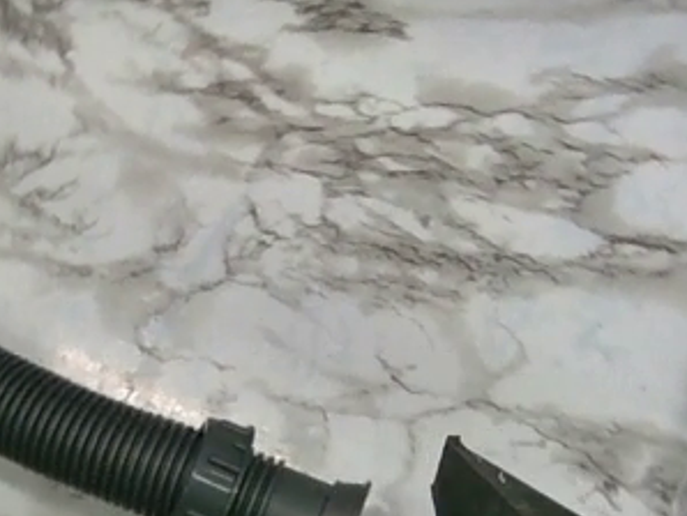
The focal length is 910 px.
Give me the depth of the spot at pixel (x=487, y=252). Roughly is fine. 19 in
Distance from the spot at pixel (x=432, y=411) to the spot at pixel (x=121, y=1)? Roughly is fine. 13 in
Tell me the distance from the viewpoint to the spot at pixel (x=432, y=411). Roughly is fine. 17 in
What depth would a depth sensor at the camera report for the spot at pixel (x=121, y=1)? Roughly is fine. 23 in
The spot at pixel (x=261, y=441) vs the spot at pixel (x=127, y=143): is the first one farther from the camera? nope
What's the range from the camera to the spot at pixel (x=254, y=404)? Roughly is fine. 18 in
